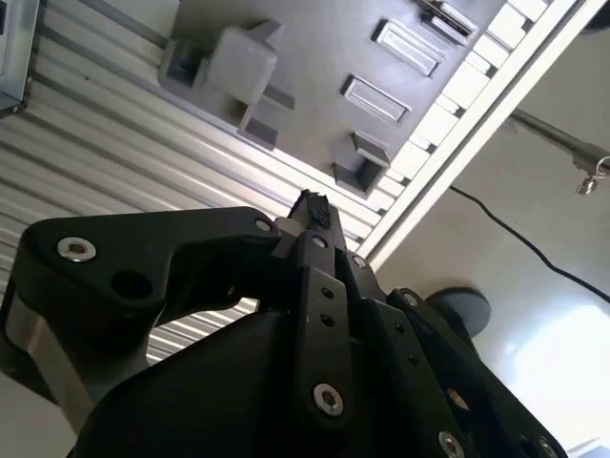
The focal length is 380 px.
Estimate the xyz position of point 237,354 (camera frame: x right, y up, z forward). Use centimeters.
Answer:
(-1.3, -2.4, 7.2)

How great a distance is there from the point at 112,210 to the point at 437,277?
1.278 metres

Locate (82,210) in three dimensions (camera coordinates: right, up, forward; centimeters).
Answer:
(-22.8, 1.8, 38.6)

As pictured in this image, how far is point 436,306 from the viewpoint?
1.478 meters

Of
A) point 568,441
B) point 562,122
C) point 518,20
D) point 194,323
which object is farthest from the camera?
point 568,441

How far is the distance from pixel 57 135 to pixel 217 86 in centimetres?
24.4

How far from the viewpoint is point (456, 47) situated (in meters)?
0.298

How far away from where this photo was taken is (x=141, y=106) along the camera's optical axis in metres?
0.331

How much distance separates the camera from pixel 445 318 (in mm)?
1515

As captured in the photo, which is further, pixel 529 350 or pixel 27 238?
pixel 529 350

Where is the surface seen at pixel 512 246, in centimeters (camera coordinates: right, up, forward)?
(75.8, -6.7, 136.2)

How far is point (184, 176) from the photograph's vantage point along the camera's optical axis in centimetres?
36.7

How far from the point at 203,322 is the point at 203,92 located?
0.289m

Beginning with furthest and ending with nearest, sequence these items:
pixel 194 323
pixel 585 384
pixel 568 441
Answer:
pixel 568 441 > pixel 585 384 > pixel 194 323

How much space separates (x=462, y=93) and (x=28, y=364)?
13.68 inches

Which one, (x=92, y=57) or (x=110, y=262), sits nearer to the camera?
(x=110, y=262)

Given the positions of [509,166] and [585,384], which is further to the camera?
[585,384]

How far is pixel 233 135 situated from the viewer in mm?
346

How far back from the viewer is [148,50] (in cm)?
30.7

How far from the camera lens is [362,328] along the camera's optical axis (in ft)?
0.310

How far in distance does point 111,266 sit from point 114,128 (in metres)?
0.319

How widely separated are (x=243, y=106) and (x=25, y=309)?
28.2 centimetres

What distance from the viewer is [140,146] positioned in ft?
1.150
